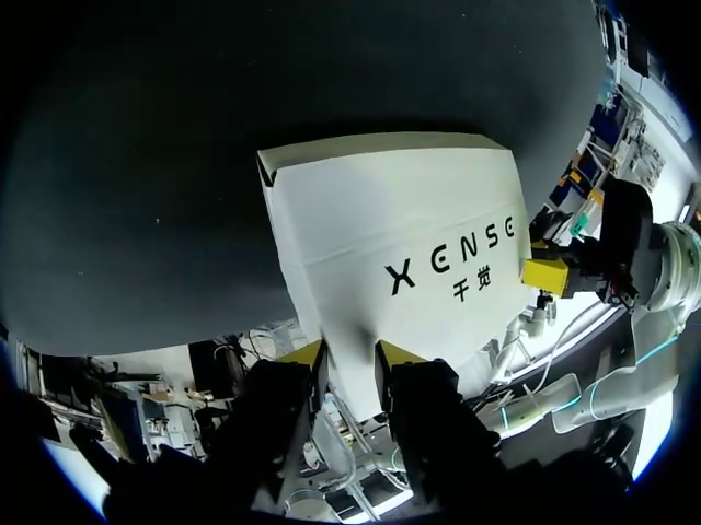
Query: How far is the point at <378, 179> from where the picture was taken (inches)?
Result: 4.0 inches.
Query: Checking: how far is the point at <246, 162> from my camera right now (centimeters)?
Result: 11.5 centimeters.
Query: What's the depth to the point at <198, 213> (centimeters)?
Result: 12.1 centimeters.
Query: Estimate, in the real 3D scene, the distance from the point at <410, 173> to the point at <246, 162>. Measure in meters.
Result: 0.090 meters.
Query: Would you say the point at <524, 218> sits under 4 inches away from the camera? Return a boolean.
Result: False
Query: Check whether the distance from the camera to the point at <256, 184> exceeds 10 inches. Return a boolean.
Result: False
